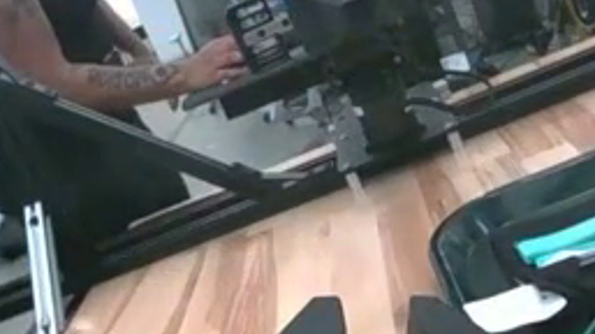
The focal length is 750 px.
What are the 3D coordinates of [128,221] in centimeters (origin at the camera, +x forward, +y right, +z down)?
(84.3, -18.9, 6.1)

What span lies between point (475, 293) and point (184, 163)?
1.301 ft

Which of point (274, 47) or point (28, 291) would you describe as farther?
point (28, 291)

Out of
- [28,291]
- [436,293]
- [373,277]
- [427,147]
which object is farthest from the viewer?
[28,291]

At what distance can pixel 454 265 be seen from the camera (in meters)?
0.476

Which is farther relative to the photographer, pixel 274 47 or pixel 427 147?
pixel 427 147

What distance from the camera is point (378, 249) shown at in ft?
1.937

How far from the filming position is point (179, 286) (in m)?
0.690

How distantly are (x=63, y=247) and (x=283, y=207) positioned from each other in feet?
0.771

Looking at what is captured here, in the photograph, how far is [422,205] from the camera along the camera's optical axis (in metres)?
0.633

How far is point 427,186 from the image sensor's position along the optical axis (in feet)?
2.188

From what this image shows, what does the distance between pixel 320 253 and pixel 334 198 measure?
0.120 metres

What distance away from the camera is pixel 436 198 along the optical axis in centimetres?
63.5

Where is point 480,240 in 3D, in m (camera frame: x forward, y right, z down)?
(0.518, 0.126, 0.051)

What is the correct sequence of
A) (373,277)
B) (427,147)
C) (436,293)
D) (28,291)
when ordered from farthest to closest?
(28,291)
(427,147)
(373,277)
(436,293)

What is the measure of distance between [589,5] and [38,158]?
1.251m

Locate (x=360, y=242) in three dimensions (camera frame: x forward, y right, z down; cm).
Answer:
(61.4, 5.1, 6.2)

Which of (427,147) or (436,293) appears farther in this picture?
(427,147)

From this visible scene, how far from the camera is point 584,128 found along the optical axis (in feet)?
2.105

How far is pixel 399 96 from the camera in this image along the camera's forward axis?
0.736 meters

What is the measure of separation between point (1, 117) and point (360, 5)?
0.389m

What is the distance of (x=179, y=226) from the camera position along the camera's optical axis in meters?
0.807

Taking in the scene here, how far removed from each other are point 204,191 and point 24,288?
22.6cm
